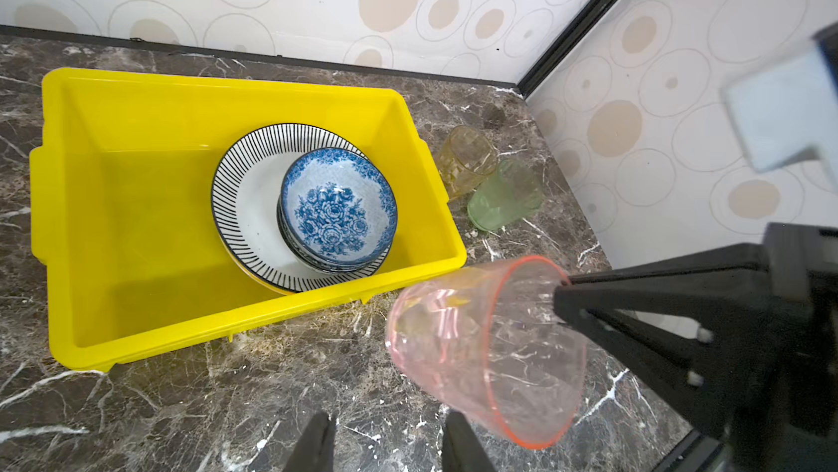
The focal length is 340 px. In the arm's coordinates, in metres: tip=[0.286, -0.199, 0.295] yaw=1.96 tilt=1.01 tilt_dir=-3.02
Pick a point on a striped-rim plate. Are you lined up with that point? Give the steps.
Striped-rim plate: at (249, 203)
Going straight down, the gripper lands at: (265, 439)
Offset right in the image: about -0.056 m
Offset up in the image: about 0.213 m
Image right, in the arm's axes = (cos(yaw), sin(yaw)) = (cos(1.96), sin(1.96)) = (-0.379, 0.925)
Image up, in the arm's axes = (-sin(yaw), cos(yaw)) = (-0.925, -0.379)
Move = offset right * image right + offset up * image up = -0.056 * (-0.379, 0.925) + 0.213 * (-0.925, -0.379) = (-0.176, -0.133) m
Goal = tip + move = (0.286, -0.199) + (-0.176, -0.133) = (0.110, -0.332) m
Length of the move = sqrt((-0.176)^2 + (-0.133)^2) = 0.221 m
Lined up (within 0.02 m)? 0.221 >= 0.02, so no
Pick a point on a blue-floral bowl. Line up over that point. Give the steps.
Blue-floral bowl: at (336, 208)
Going straight down, the gripper lands at: (265, 439)
Offset right in the image: about 0.033 m
Offset up in the image: about 0.207 m
Image right, in the arm's axes = (cos(yaw), sin(yaw)) = (cos(1.96), sin(1.96)) = (-0.379, 0.925)
Image up, in the arm's axes = (-sin(yaw), cos(yaw)) = (-0.925, -0.379)
Move = offset right * image right + offset up * image up = 0.033 * (-0.379, 0.925) + 0.207 * (-0.925, -0.379) = (-0.204, -0.048) m
Goal = tip + move = (0.286, -0.199) + (-0.204, -0.048) = (0.082, -0.247) m
Length of the move = sqrt((-0.204)^2 + (-0.048)^2) = 0.210 m
Lined up to begin with (within 0.02 m)? 0.210 >= 0.02, so no
